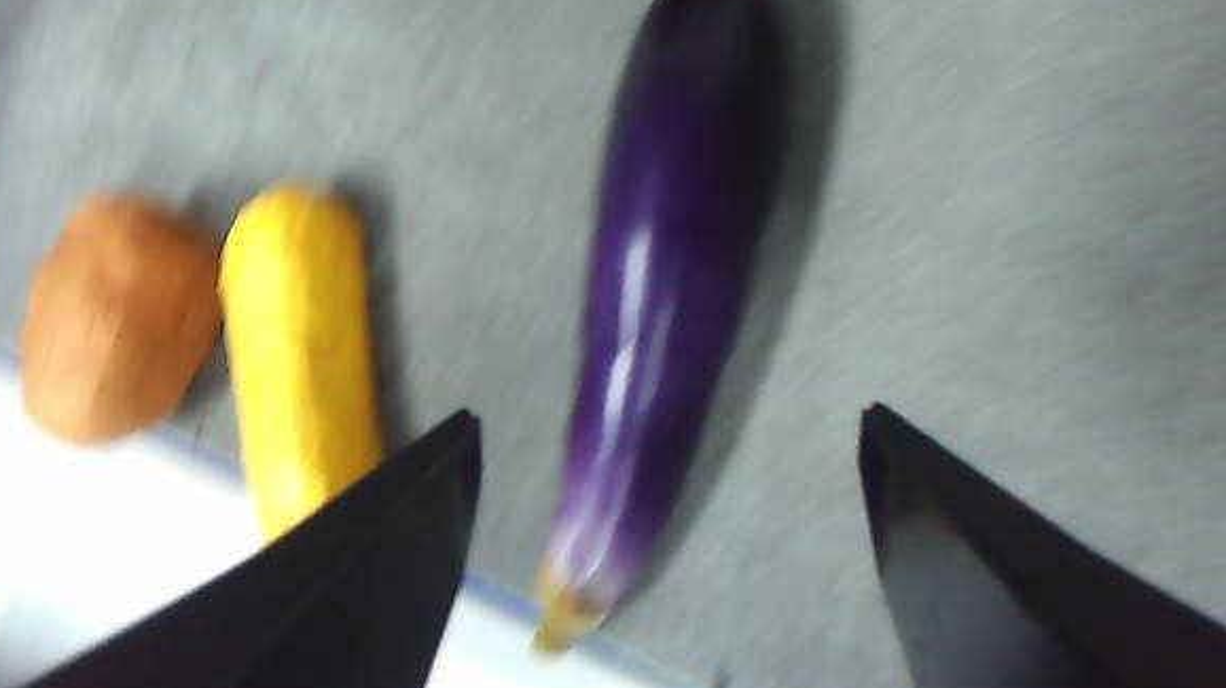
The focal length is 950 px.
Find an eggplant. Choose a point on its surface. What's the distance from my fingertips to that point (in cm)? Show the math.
Where the fingertips would meet: pixel (676, 438), depth ~ 12.3 cm
Eggplant: pixel (697, 132), depth ~ 25.0 cm
Ahead = object depth - fingertip depth = 25.0 - 12.3 = 12.7 cm
Right of the fingertips ~ 0.7 cm
Down from the fingertips ~ -5.0 cm
Straight-line distance = sqrt(ahead**2 + right**2 + down**2) = sqrt(12.7**2 + 0.7**2 + (-5.0)**2) = 13.7 cm
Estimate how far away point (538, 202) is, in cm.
31.3
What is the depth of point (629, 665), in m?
0.276
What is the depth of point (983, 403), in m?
0.245
